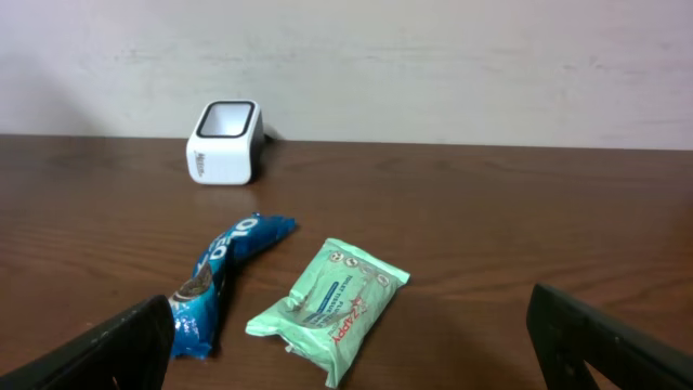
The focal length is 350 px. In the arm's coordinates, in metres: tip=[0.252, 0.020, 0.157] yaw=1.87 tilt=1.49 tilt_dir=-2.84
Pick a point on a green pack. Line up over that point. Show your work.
Green pack: at (323, 317)
Where the gripper would land: below the picture
Gap right in the picture ≈ -0.018 m
Gap up in the picture ≈ 0.114 m
Picture right, in the arm's axes = (cos(yaw), sin(yaw)) = (cos(1.87), sin(1.87)) = (-0.295, 0.956)
Picture up, in the arm's axes = (-sin(yaw), cos(yaw)) = (-0.956, -0.295)
Move = gap right · picture right + gap up · picture up = -0.018 · (-0.295, 0.956) + 0.114 · (-0.956, -0.295) = (-0.104, -0.051) m
New position = tip + move = (0.252, 0.020) + (-0.104, -0.051) = (0.148, -0.031) m
Length of the move = √((-0.104)² + (-0.051)²) = 0.116 m
Lined up already (within 0.02 m)? 0.116 ≥ 0.02, so no
